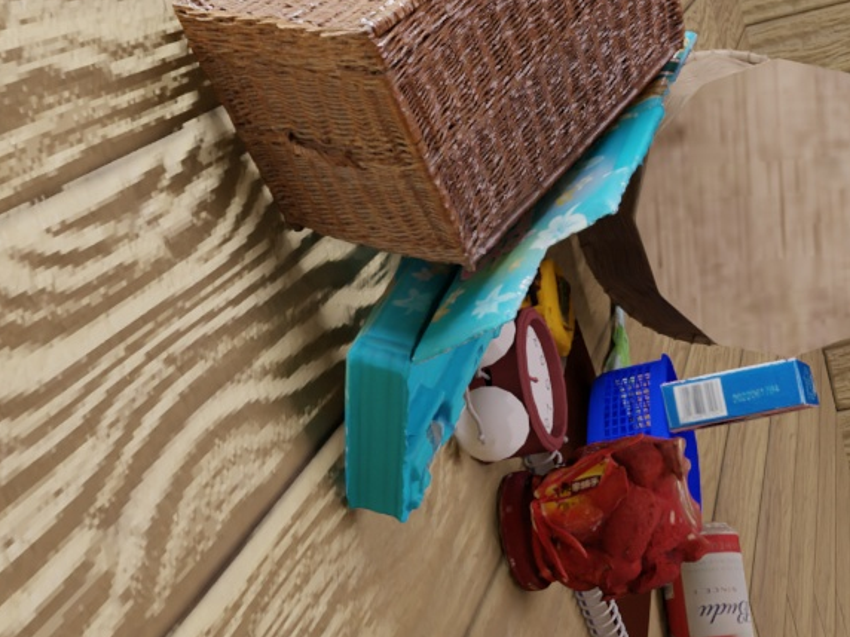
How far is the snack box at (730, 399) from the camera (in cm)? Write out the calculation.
Edges: (664, 408), (814, 380)
Actual size: about 10.2 cm
Apparent size = sqrt((814 - 664)^2 + (408 - 380)^2) = 153 px
Focal length: about 1360 px
Distance = focal length * actual size / apparent size = 1360 * 10.2 / 153 = 90.7 cm
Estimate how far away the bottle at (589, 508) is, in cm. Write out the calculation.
Edges: (498, 518), (702, 518)
Actual size: about 11.5 cm
Apparent size = 702 - 498 = 204 px
Distance = focal length * actual size / apparent size = 1360 * 11.5 / 204 = 76.7 cm
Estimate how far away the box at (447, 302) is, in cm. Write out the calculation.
Edges: (690, 33), (372, 512)
Actual size: about 26.1 cm
Apparent size = sqrt((690 - 372)^2 + (512 - 33)^2) = 575 px
Distance = focal length * actual size / apparent size = 1360 * 26.1 / 575 = 61.7 cm
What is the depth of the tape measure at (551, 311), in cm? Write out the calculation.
Edges: (550, 254), (565, 358)
Actual size: about 6.9 cm
Apparent size = sqrt((565 - 550)^2 + (358 - 254)^2) = 105 px
Distance = focal length * actual size / apparent size = 1360 * 6.9 / 105 = 89.4 cm
